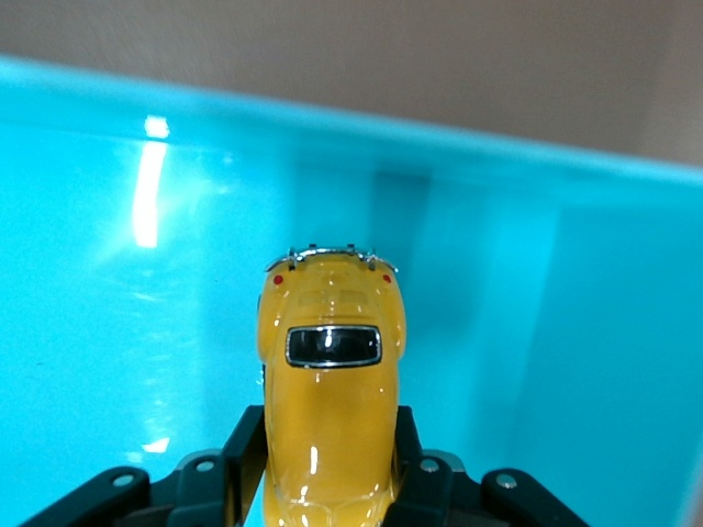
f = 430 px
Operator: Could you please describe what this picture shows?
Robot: A shiny yellow toy car sits between two black gripper jaws, with a bright turquoise plastic bin behind it.
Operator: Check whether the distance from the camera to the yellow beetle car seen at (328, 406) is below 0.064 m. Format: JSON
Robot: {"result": false}
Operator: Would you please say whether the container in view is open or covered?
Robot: It is open.
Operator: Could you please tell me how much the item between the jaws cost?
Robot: I can't tell its price from the photo.
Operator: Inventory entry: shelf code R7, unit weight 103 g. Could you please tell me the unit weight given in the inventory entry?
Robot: 103 g
